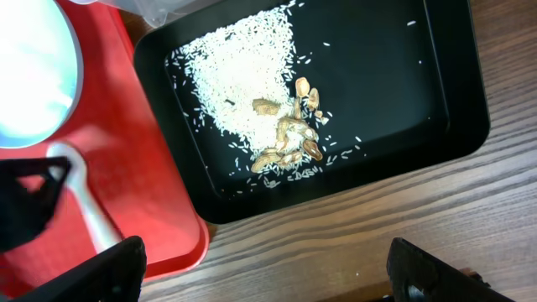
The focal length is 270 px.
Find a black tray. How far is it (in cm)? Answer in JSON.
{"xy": [403, 100], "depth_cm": 25.7}
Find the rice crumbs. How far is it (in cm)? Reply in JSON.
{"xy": [243, 75], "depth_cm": 26.3}
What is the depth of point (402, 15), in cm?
24.0
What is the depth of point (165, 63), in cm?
26.8
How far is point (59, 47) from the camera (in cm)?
27.2
